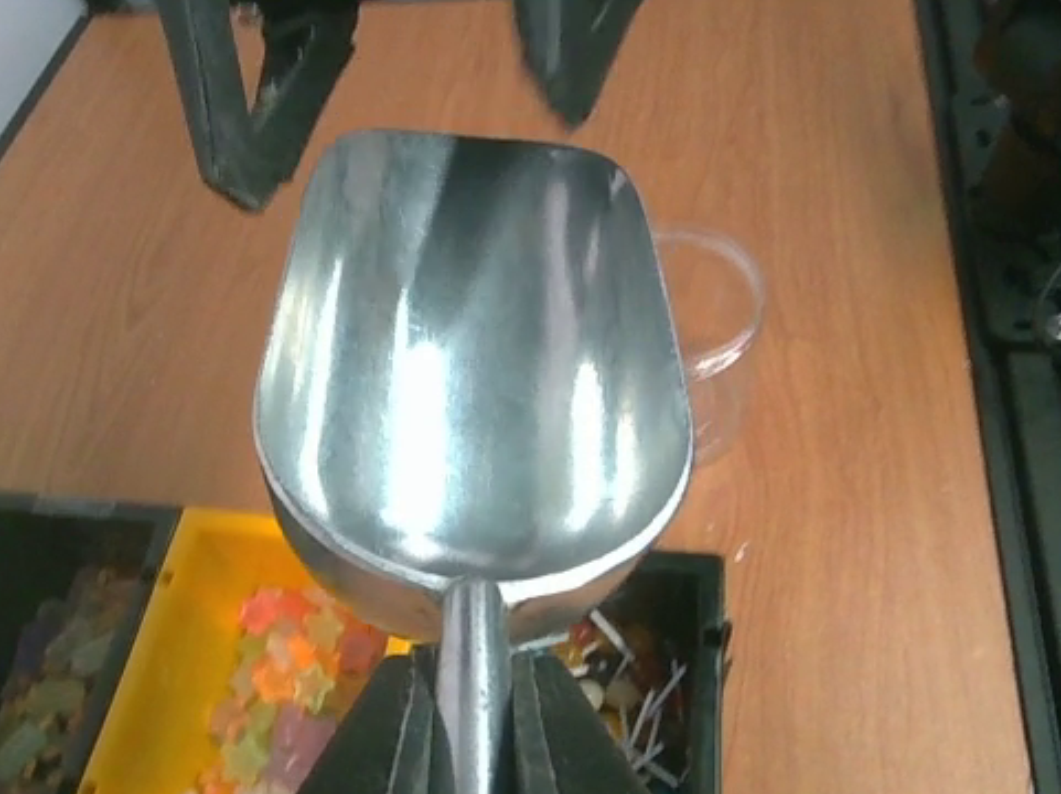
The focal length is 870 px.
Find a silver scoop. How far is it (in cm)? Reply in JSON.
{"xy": [473, 428], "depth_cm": 11.4}
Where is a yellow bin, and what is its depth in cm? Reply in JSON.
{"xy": [155, 746], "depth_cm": 36.8}
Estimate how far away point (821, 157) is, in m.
0.56
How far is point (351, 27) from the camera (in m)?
0.21
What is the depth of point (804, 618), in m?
0.40
